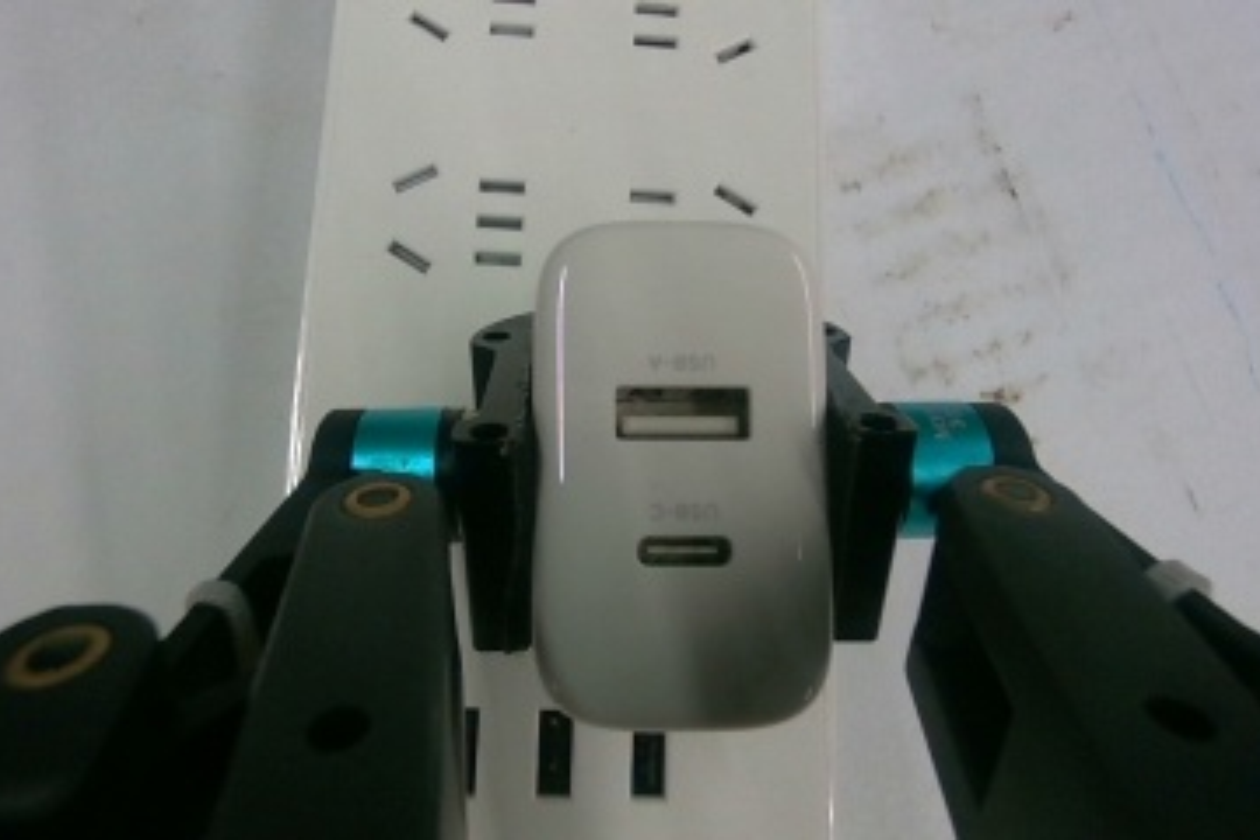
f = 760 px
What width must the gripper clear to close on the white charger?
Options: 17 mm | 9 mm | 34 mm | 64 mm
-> 34 mm
